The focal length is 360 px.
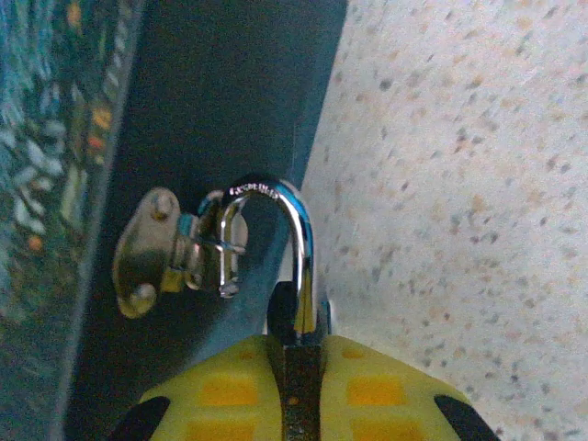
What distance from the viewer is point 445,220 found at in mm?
101

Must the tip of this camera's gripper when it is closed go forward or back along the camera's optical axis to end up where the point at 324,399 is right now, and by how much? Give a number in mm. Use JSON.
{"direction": "back", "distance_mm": 27}

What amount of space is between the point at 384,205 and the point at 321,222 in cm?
2.1

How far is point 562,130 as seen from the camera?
9.0 centimetres

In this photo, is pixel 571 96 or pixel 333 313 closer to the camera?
pixel 571 96

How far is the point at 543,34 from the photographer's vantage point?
0.301 ft

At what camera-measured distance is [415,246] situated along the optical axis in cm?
10.5

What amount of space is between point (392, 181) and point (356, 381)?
0.060m

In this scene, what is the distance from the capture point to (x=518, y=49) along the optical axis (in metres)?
0.094

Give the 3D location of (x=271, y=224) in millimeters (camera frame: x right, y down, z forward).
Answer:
(-8, 0, 117)

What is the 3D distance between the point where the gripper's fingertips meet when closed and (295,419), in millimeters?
20

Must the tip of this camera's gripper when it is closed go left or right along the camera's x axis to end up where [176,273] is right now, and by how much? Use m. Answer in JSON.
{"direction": "left", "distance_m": 0.027}

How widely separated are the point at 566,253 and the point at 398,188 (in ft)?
0.148

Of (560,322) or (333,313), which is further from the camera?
(333,313)

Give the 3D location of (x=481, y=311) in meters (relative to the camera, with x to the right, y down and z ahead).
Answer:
(0.051, 0.024, 0.098)

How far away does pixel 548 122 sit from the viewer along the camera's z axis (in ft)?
0.299

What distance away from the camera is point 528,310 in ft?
0.306

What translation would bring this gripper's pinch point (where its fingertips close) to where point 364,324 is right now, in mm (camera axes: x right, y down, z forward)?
(20, -4, 18)

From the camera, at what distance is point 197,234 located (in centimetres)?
8.2

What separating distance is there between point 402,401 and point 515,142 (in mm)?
72

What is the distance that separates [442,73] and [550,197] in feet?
0.145

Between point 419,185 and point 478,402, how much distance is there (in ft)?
0.205

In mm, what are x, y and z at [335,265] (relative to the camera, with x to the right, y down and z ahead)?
(13, 13, 115)

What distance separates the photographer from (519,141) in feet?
0.308
